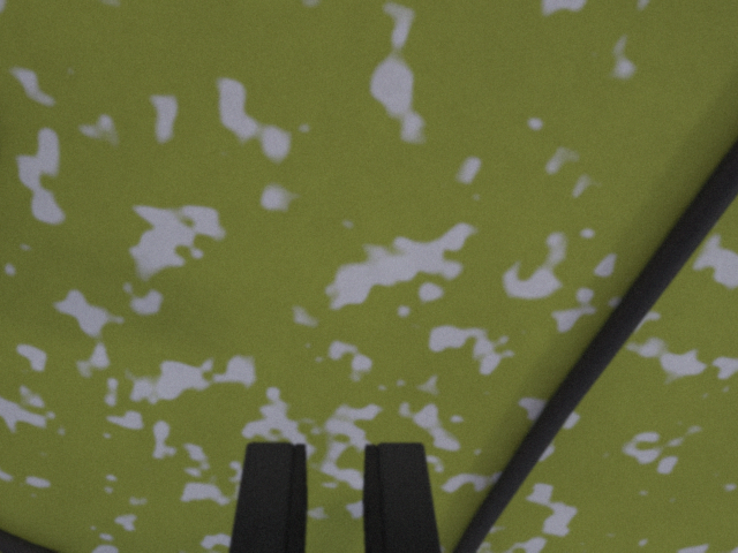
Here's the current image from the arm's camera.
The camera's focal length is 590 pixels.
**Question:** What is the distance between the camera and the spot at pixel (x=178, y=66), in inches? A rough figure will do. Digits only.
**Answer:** 3

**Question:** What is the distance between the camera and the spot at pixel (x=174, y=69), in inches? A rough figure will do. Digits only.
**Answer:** 3

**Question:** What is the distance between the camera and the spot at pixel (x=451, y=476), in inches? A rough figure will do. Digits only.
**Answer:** 5

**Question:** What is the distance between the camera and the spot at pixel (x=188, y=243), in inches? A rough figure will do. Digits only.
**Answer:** 4

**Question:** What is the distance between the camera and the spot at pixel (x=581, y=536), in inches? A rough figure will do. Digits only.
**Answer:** 5

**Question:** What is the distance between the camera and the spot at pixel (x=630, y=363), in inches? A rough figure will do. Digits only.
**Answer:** 4

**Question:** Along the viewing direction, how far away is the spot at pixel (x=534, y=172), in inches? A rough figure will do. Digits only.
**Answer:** 3

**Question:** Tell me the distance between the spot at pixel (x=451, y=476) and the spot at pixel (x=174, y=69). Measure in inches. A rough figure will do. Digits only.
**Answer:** 4

